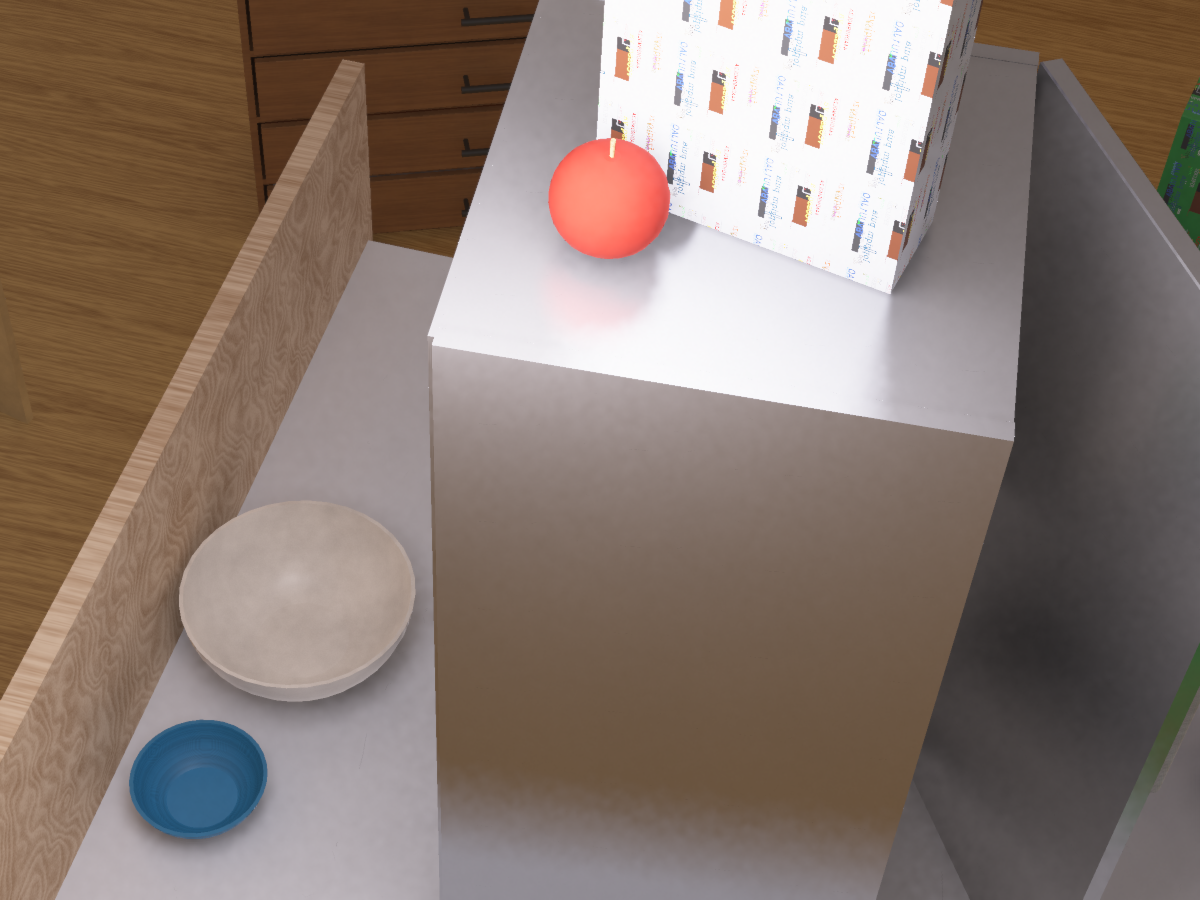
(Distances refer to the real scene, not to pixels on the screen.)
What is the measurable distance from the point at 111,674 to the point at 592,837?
413 millimetres

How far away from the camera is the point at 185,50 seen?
3.563 meters

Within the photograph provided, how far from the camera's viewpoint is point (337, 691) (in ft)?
5.137

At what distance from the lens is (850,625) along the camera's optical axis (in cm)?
109.6

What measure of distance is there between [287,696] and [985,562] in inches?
20.99

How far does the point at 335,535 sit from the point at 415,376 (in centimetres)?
22.6

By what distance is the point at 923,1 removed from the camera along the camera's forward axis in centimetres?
90.3

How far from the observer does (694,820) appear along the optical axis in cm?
126.8

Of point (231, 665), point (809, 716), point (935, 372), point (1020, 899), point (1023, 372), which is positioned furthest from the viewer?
point (231, 665)

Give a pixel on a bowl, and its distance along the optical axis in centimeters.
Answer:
(297, 599), 167.1 centimeters

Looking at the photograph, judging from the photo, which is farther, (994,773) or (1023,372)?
(994,773)

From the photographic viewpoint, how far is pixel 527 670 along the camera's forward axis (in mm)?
1181

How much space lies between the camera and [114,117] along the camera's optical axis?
3439 mm

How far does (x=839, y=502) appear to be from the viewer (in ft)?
3.361

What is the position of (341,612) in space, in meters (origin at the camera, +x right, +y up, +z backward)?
(-0.208, -0.131, -1.664)

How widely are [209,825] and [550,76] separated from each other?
26.77 inches

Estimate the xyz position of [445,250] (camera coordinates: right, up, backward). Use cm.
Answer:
(-24.4, 31.5, -326.8)

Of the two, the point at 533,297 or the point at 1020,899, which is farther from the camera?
the point at 1020,899
